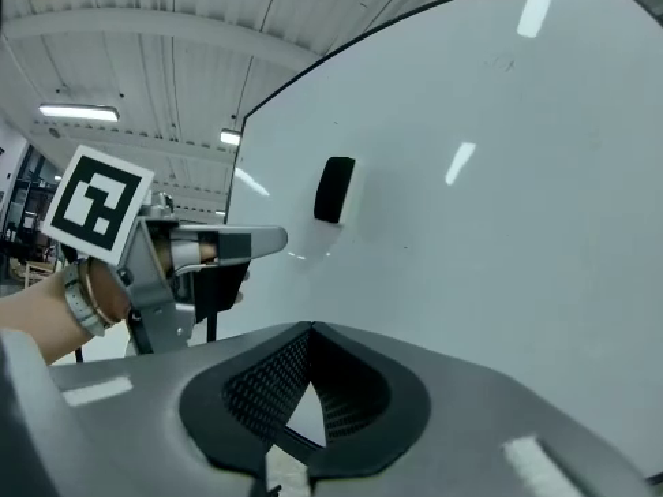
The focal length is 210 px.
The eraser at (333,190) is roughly 7.3 cm across.
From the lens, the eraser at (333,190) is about 32.7 cm away.
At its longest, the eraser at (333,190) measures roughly 11.0 cm.
